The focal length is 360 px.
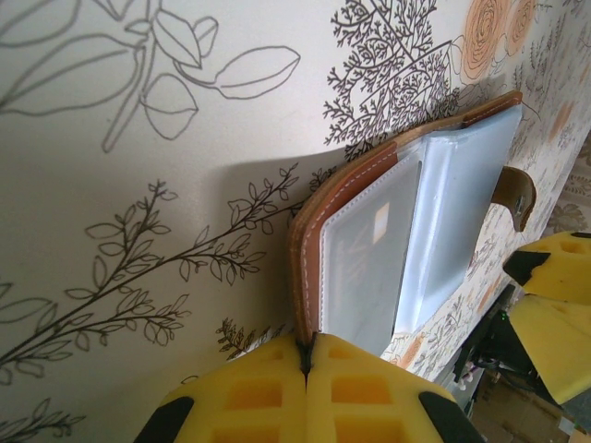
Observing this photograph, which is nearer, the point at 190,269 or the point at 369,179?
the point at 190,269

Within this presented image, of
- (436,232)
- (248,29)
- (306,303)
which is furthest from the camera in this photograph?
(436,232)

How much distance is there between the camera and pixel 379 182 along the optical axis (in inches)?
3.79

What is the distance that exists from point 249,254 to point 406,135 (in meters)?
0.062

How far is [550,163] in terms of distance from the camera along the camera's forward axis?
15.76 inches

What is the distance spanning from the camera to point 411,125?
4.66 inches

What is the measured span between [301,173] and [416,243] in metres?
0.070

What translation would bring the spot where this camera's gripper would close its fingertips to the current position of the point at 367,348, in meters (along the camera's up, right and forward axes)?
(-0.012, 0.024, 0.039)

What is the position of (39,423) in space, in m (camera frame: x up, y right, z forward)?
(-0.034, -0.044, 0.060)

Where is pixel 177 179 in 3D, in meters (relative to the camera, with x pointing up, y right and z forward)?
(0.007, -0.021, 0.062)

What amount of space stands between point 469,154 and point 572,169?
2.268ft

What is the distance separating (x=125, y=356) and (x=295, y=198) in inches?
1.93

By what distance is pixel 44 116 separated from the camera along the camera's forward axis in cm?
4.5

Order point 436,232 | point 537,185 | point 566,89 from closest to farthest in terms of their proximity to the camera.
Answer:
point 436,232 < point 566,89 < point 537,185

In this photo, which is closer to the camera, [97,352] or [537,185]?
[97,352]

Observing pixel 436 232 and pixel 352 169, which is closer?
pixel 352 169

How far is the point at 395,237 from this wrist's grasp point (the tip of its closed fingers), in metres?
0.050

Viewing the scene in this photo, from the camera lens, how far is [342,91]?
86 mm

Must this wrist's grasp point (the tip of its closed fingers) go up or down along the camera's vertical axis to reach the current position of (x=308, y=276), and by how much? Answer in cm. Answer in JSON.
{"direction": "up", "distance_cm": 2.2}

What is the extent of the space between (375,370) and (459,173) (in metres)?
0.085

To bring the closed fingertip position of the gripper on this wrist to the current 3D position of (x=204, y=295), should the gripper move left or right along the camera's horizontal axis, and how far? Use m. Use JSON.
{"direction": "left", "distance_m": 0.022}

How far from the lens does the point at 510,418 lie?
189.3 cm

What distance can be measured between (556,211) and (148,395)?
813mm

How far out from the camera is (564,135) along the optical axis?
15.53 inches

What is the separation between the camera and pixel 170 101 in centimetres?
5.6

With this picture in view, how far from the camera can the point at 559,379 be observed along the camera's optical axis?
14.3 cm

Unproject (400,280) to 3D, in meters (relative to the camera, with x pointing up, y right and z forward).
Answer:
(-0.023, 0.040, 0.140)
